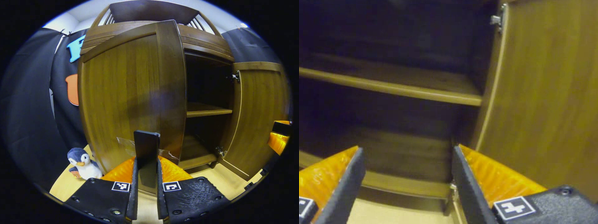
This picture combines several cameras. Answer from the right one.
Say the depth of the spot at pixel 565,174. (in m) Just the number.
0.147
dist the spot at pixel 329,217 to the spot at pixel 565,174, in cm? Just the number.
16.1
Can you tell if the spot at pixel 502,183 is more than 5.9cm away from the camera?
yes
